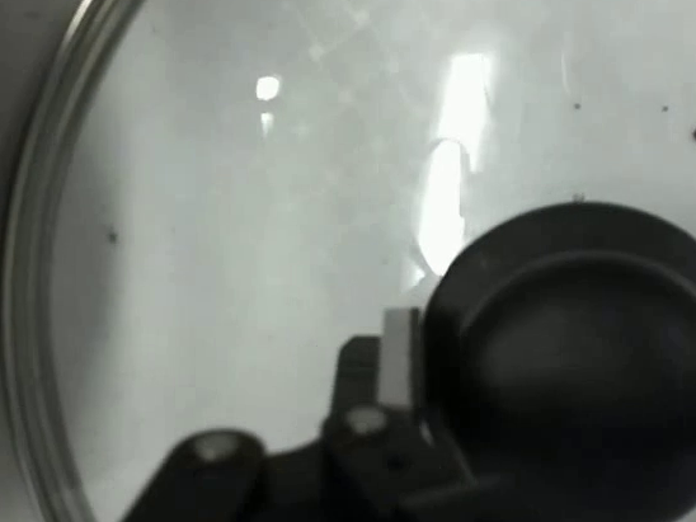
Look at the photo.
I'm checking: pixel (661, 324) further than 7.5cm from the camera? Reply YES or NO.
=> YES
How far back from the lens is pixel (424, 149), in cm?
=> 20cm from the camera.
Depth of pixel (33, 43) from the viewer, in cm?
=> 21cm.
